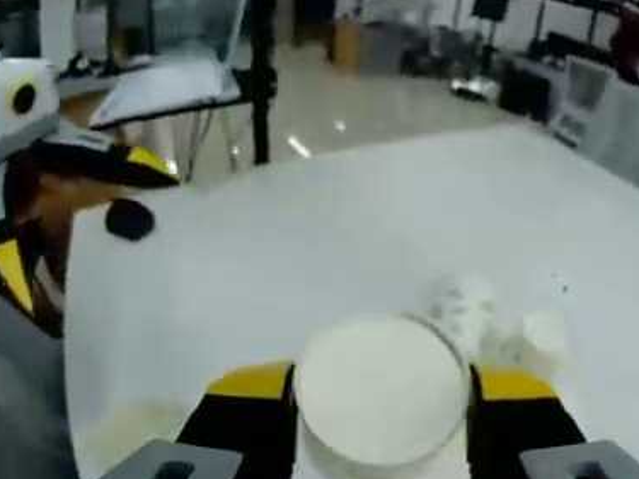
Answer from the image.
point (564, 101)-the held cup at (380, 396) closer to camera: held cup at (380, 396)
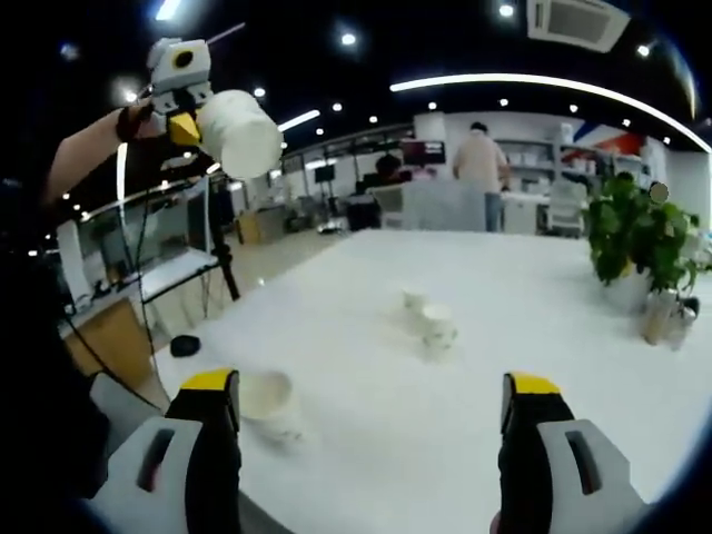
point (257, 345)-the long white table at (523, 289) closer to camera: point (257, 345)
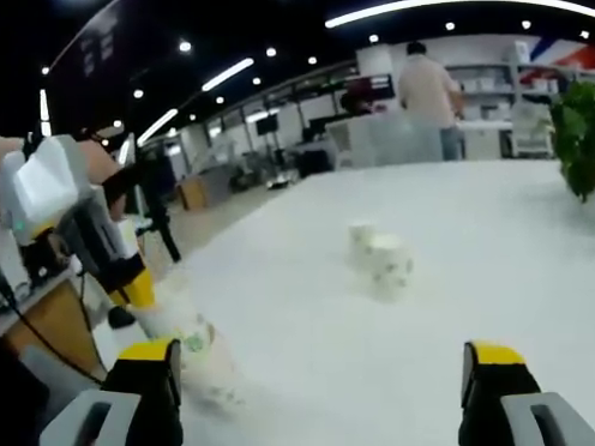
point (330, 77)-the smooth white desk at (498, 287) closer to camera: smooth white desk at (498, 287)
